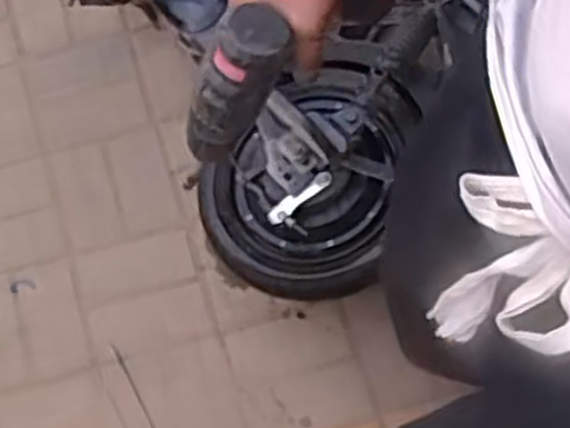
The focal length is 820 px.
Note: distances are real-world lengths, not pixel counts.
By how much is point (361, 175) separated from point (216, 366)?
374 mm

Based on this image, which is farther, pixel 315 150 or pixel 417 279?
pixel 315 150

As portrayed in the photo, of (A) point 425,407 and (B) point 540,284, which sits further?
(A) point 425,407

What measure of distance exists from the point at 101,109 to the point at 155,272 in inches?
12.21

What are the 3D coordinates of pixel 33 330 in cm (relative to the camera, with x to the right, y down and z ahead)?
(-39.1, 18.1, 124.9)

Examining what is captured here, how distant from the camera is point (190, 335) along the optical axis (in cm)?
127.0

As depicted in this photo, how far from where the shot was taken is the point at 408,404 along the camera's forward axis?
1220 mm

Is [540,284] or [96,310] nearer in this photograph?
[540,284]

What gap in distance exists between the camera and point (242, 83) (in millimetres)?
550

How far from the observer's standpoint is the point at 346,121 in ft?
3.657

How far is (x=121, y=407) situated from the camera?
1.214m

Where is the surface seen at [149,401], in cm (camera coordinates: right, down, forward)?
(-20.6, 28.5, 122.3)

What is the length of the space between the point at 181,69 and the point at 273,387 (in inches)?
22.10

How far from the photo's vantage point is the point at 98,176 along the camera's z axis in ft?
4.506

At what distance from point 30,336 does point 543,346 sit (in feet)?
3.138

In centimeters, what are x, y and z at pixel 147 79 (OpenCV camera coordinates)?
(-23.5, -22.8, 141.4)

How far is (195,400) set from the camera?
1228 mm

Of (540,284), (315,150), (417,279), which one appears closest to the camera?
(540,284)

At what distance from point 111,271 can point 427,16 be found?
606mm

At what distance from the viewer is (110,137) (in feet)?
4.577

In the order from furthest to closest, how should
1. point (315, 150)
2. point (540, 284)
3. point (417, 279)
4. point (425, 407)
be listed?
point (425, 407) → point (315, 150) → point (417, 279) → point (540, 284)

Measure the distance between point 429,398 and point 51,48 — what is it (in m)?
0.879

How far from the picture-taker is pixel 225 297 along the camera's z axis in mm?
1293
